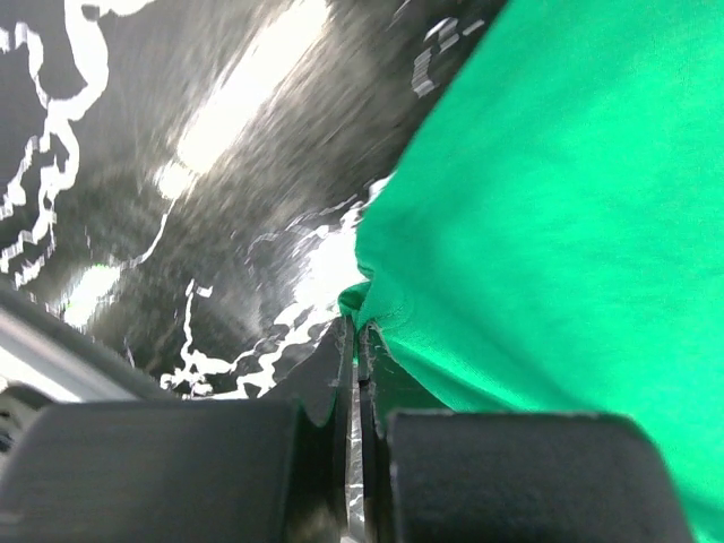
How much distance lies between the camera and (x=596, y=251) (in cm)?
18.2

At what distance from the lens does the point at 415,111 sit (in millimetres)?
165

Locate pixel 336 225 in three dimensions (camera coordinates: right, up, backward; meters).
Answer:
(-0.012, 0.021, -0.187)

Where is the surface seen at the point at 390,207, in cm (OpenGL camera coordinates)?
(1.1, 2.8, -18.0)

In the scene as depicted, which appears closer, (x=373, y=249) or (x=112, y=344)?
(x=373, y=249)

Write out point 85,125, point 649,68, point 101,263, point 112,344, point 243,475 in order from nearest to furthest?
1. point 243,475
2. point 649,68
3. point 85,125
4. point 101,263
5. point 112,344

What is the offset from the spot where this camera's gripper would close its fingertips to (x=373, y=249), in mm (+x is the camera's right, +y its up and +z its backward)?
(6, 30, -39)

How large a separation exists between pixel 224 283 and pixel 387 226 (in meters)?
0.079

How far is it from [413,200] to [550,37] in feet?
0.238

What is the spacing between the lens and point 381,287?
0.184 m

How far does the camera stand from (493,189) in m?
0.172

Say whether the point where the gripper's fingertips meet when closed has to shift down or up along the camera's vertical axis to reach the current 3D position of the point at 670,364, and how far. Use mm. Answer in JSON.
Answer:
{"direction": "down", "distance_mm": 22}

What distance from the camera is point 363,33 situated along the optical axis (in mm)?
153

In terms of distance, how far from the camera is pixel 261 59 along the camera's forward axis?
0.158 meters

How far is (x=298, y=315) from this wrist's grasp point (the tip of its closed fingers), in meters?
0.065

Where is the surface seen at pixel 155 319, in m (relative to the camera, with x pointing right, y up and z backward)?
(-0.100, -0.021, -0.212)

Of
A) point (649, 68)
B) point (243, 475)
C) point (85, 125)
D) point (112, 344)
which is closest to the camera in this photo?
point (243, 475)

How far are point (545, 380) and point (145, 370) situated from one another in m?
0.200

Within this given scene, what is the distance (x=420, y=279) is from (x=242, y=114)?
97 mm

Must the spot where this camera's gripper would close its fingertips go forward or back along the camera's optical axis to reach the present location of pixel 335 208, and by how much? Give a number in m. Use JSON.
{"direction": "forward", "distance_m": 0.034}

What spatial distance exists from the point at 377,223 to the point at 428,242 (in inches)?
0.89

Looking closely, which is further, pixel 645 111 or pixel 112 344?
pixel 112 344

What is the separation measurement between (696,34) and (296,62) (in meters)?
0.135

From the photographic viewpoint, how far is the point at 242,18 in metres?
0.153

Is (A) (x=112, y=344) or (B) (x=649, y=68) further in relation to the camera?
(A) (x=112, y=344)

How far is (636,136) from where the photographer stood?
6.32 inches

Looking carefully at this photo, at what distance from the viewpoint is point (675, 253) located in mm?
179
